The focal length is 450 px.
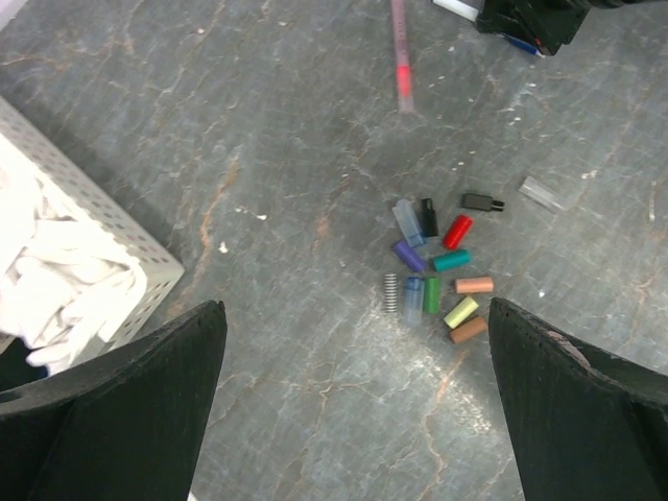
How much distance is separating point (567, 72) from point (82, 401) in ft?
1.373

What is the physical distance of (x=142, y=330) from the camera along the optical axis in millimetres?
445

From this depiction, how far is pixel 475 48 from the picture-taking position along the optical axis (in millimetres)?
384

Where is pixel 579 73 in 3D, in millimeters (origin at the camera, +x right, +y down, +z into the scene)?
(208, -150, 368)

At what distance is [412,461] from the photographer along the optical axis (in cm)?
39.9

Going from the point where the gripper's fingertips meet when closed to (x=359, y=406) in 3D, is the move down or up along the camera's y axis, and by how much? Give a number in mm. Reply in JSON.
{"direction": "down", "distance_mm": 122}

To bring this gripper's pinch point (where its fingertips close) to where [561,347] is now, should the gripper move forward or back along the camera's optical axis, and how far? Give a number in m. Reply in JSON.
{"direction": "back", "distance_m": 0.053}

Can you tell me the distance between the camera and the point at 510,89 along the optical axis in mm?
379

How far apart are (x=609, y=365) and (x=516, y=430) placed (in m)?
0.041

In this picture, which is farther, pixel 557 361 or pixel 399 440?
pixel 399 440

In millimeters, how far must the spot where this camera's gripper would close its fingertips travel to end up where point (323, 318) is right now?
267

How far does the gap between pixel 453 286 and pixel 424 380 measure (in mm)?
88

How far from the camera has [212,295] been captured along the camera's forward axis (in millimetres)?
432

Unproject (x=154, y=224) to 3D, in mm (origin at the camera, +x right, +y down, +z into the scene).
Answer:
(-170, -24, 441)

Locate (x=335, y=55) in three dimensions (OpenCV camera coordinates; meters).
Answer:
(0.002, -0.176, 0.407)

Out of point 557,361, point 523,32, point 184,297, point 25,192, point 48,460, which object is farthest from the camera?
point 184,297

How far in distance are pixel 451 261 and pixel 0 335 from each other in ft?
1.249

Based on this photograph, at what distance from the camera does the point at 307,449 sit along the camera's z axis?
41.7 cm

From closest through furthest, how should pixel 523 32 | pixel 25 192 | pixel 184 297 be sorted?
1. pixel 523 32
2. pixel 25 192
3. pixel 184 297

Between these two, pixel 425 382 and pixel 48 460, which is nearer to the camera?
pixel 48 460

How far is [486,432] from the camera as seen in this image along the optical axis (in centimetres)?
38.6

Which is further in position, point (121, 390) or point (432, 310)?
point (432, 310)

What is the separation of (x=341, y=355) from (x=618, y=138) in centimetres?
30.3

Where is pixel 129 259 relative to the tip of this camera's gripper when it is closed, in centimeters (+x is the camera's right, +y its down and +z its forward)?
(-16.4, -1.2, 20.7)

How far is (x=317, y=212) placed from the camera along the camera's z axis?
412mm

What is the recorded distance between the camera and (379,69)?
0.400 metres

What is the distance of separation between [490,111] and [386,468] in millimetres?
330
